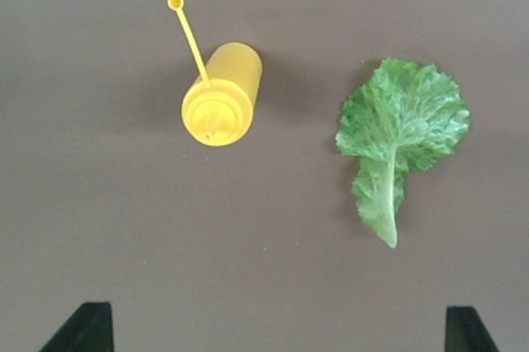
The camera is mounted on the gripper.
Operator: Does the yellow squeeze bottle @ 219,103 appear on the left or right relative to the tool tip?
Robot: Left, that's it.
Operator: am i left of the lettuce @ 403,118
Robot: yep
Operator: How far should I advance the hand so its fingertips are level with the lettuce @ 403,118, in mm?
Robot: 352 millimeters from the fingertips.
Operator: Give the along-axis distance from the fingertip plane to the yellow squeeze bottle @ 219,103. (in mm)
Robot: 208 millimeters.
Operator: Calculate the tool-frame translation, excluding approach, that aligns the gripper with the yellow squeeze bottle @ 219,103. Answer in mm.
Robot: The gripper should go 53 millimeters left and 42 millimeters up.
